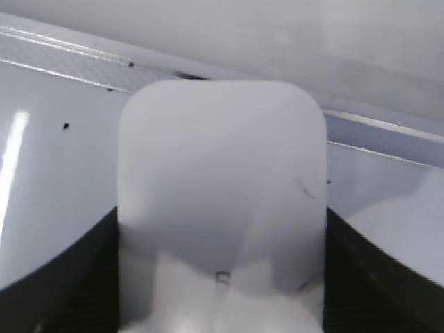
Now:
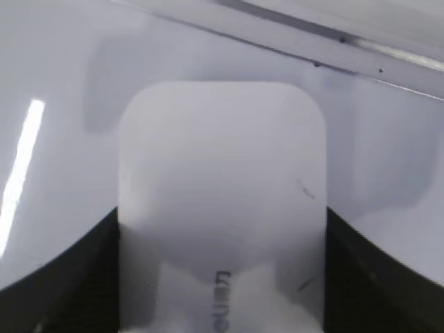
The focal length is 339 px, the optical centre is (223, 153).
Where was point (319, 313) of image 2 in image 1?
moved
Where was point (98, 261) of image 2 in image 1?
on the gripper
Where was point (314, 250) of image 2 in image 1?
moved
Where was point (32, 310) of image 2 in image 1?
on the gripper
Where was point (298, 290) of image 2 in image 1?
moved
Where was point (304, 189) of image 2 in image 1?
moved
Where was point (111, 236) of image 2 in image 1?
on the gripper
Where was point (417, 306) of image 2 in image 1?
on the gripper
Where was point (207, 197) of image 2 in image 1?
out of view
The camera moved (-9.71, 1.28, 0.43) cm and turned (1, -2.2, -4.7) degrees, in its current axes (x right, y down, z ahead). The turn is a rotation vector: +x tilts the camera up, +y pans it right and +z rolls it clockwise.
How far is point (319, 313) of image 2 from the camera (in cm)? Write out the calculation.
Match in image 1: it moved, so can't triangulate
Depth ≈ 9.9 cm
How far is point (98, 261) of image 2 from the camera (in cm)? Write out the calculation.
Match in image 1: it moves with the camera, so can't triangulate
Depth ≈ 8.5 cm
